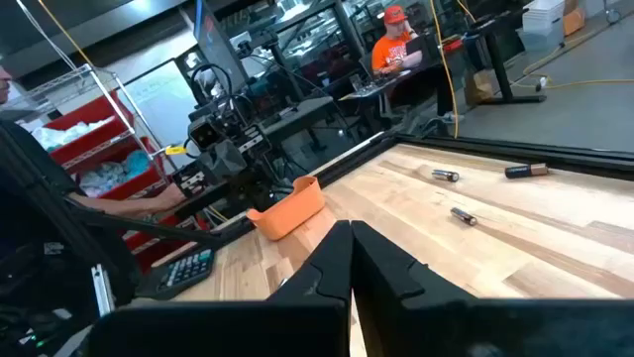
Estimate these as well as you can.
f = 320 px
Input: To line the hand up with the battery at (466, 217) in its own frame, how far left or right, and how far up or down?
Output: Right by 168 mm, down by 131 mm.
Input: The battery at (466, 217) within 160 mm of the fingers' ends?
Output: No.
